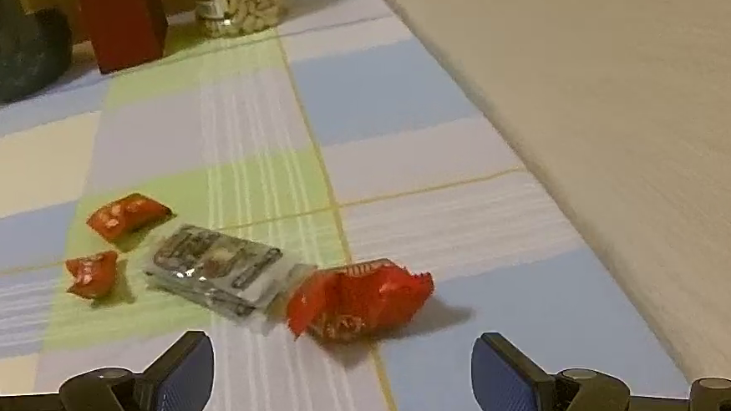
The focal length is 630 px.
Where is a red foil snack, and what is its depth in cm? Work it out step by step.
Pixel: (369, 296)
Endpoints: (285, 314), (434, 286)
Size in pixels = √((434 − 285)² + (314 − 286)²) = 152 px
Physical size ≈ 6.7 cm
Distance = focal length × physical size / size in pixels = 630 × 6.7 / 152 = 27.8 cm
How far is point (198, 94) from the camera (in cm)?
52.4
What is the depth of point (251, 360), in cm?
28.3
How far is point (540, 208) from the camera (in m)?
0.34
